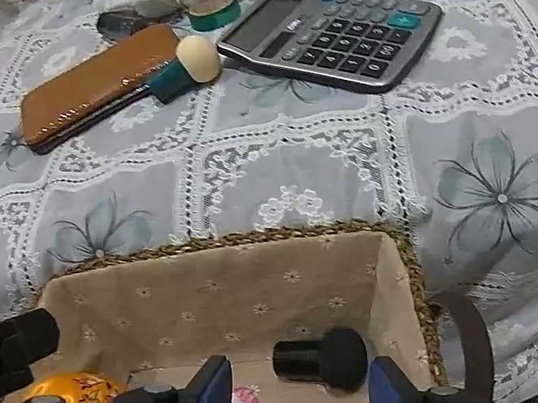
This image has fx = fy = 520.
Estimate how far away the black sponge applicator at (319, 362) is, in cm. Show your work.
Physical size ≈ 3.3 cm
Edge pixels: (316, 383), (326, 330)
Apparent size = √((326 - 316)² + (383 - 330)²) = 54 px
Depth = focal length · physical size / apparent size = 520 · 3.3 / 54 = 31.8 cm
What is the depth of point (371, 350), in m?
0.30
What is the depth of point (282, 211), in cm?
27.9
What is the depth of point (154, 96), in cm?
37.2
